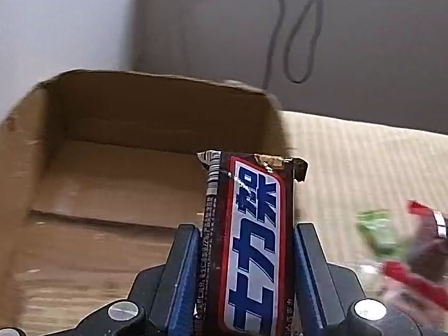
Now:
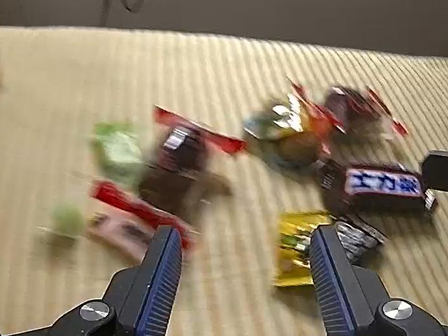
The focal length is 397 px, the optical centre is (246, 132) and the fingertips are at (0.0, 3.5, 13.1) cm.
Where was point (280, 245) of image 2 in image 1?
out of view
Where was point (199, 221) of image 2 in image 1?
out of view
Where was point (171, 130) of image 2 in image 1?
[433, 222]
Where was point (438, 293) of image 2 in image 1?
out of view
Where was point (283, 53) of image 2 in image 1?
out of view
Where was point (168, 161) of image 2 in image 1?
[443, 247]
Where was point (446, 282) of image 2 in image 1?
out of view
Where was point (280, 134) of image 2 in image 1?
out of view
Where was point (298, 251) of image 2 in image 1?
out of view
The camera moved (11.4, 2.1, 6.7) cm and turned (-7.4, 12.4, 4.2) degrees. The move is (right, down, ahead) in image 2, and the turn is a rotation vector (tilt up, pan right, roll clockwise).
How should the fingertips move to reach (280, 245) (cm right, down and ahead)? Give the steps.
Match in image 1: out of view, so can't triangulate
Depth by eye ≈ 19.7 cm
Right of the camera ≈ 1.8 cm
Down from the camera ≈ 5.8 cm
Offset = (right, down, depth) - fingertips = (1.8, 5.8, 19.7) - (0.0, 3.5, 13.1) = (1.8, 2.3, 6.6) cm
Between the fingers? no
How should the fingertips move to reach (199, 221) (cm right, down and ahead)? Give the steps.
Match in image 1: out of view, so can't triangulate
Depth by eye ≈ 20.3 cm
Right of the camera = (x - centre x) × depth / focal length = (199 - 246) × 20.3 / 397 = -2.4 cm
Down from the camera = (y - centre y) × depth / focal length = (221 - 132) × 20.3 / 397 = 4.6 cm
Offset = (right, down, depth) - fingertips = (-2.4, 4.6, 20.3) - (0.0, 3.5, 13.1) = (-2.4, 1.1, 7.2) cm
Between the fingers? no
